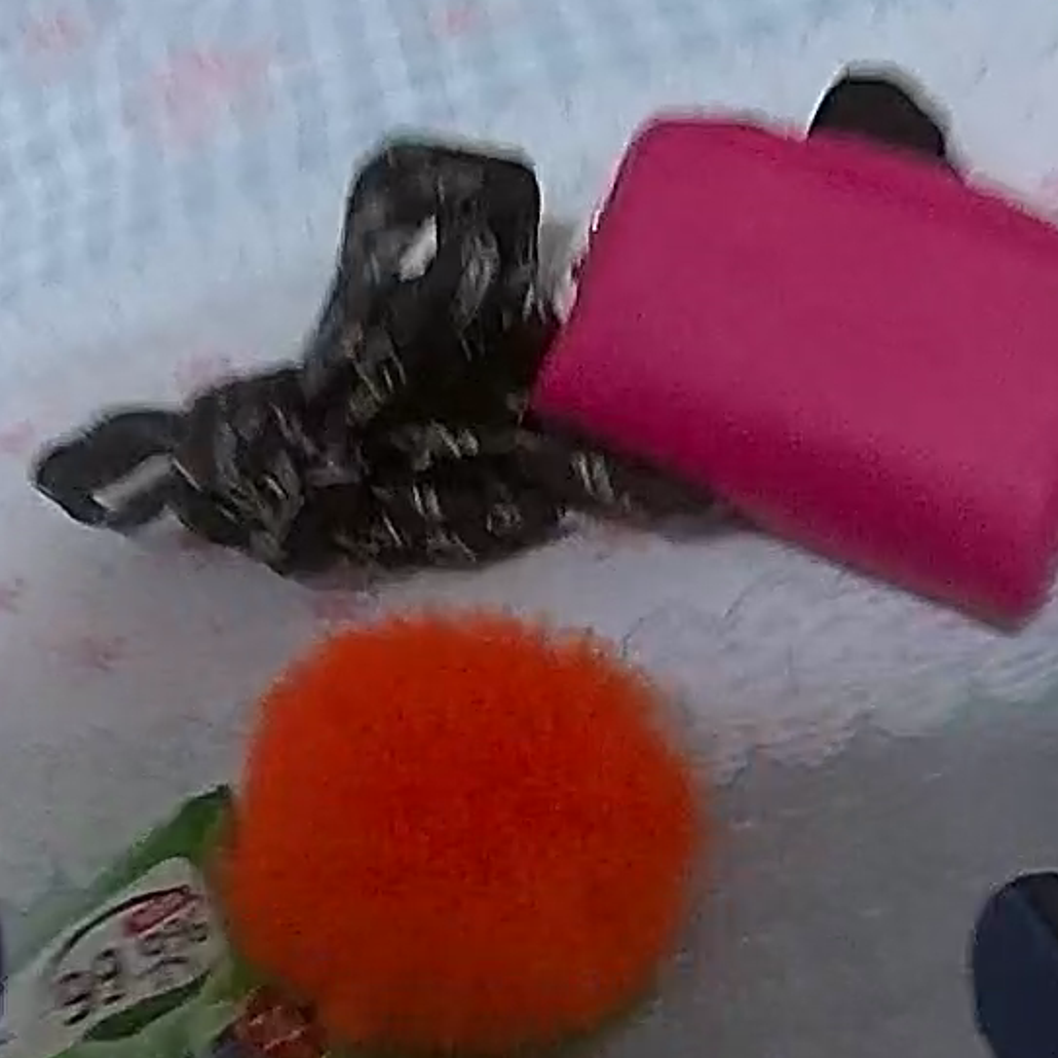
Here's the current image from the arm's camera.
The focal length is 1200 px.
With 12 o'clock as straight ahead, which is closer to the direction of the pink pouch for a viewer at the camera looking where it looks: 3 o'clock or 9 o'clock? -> 3 o'clock
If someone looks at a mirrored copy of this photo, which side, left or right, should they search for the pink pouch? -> left
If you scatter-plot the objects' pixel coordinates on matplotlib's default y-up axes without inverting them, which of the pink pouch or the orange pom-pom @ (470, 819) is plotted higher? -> the orange pom-pom
